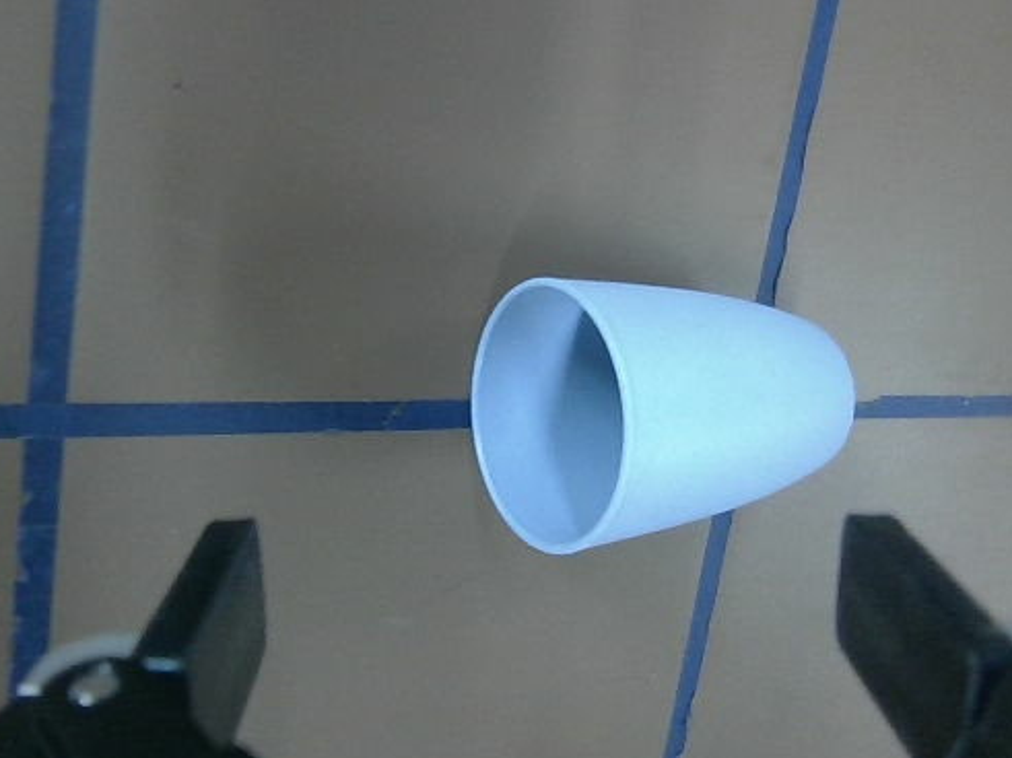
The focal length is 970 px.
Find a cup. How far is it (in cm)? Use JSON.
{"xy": [637, 408], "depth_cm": 24.7}
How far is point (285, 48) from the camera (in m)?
0.265
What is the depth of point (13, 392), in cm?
25.5
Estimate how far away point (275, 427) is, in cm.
28.8
